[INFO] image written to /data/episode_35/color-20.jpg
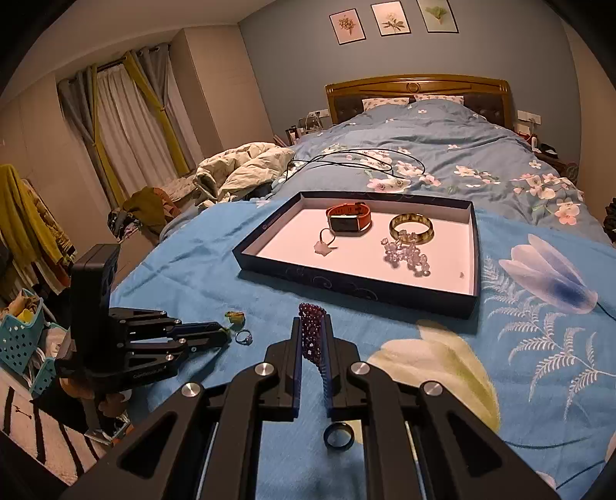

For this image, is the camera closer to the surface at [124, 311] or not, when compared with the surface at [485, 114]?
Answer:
Yes
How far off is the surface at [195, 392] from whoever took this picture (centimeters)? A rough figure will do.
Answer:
Approx. 6 centimetres
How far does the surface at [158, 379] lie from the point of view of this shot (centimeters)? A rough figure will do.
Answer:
Approx. 14 centimetres
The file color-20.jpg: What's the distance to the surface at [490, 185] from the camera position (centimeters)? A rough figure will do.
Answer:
Approx. 53 centimetres
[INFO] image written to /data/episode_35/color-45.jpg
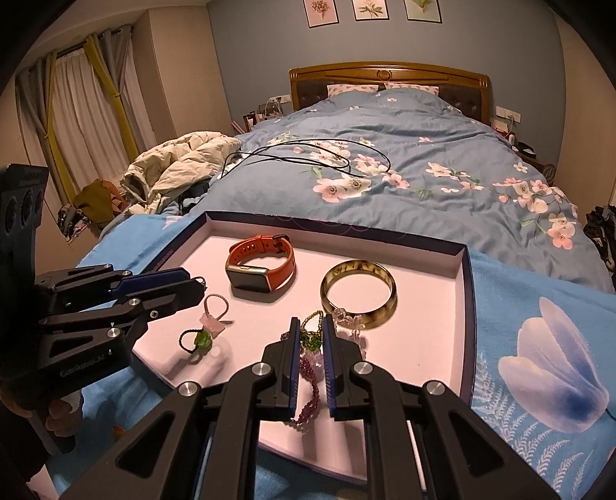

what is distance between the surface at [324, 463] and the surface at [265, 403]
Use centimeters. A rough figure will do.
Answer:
Approx. 8 centimetres
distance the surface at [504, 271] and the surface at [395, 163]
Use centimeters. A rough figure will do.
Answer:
Approx. 61 centimetres
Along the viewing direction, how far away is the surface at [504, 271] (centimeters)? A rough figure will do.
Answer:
Approx. 17 centimetres
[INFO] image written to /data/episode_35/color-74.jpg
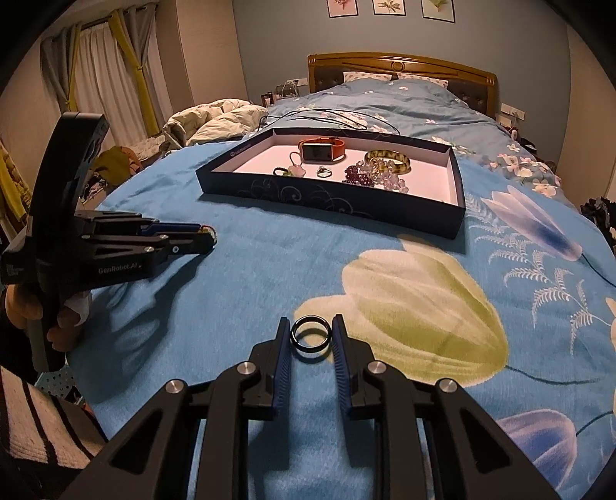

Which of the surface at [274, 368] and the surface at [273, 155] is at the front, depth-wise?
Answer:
The surface at [274, 368]
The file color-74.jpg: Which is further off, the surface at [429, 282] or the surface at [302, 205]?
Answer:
The surface at [302, 205]
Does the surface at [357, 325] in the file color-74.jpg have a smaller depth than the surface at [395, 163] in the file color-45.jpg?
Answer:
Yes
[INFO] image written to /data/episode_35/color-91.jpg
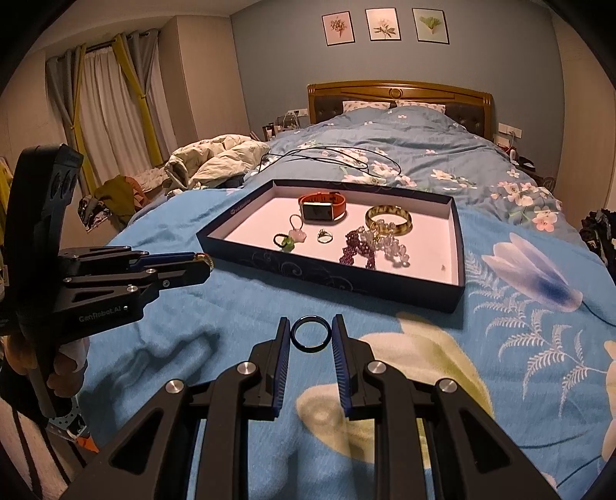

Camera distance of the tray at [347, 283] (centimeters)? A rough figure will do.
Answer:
Approx. 21 centimetres
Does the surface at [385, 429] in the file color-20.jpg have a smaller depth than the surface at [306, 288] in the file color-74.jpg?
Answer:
Yes
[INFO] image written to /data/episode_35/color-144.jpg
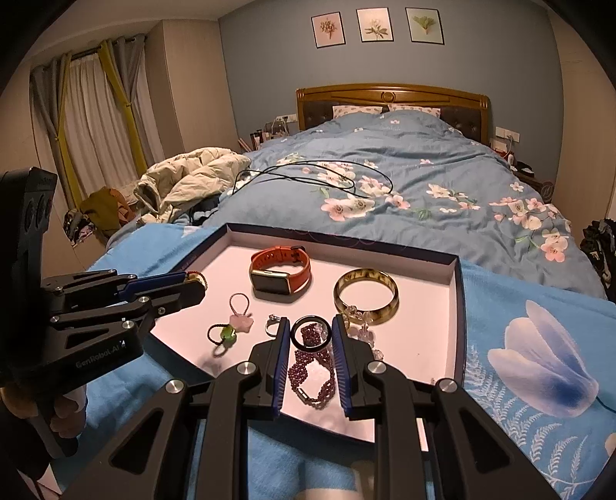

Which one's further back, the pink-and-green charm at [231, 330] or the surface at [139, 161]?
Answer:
The surface at [139, 161]
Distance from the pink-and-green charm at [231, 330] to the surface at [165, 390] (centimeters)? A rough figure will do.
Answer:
Approx. 14 centimetres
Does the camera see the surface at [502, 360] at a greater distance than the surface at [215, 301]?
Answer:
No
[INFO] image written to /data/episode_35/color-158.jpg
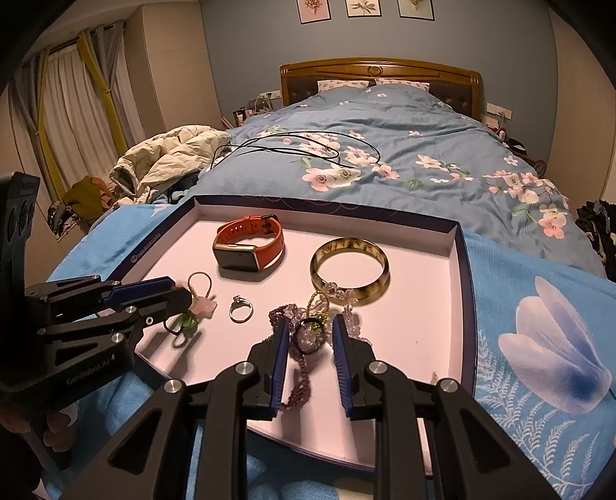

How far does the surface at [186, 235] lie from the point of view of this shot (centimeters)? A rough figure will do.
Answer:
Approx. 26 centimetres
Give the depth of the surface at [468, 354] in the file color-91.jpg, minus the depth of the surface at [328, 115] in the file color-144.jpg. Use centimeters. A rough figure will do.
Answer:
-174 centimetres
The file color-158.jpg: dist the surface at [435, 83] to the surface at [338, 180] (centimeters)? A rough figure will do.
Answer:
Approx. 177 centimetres
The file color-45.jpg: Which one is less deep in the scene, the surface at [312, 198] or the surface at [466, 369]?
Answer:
The surface at [466, 369]
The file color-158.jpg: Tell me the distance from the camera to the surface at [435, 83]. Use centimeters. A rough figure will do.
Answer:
Approx. 126 centimetres
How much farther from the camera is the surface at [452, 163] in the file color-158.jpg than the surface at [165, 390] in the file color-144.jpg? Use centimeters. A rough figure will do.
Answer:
56 centimetres
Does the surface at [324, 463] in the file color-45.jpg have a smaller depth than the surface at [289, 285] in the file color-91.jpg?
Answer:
Yes
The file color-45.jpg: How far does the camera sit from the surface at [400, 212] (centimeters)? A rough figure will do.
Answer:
Approx. 41 centimetres
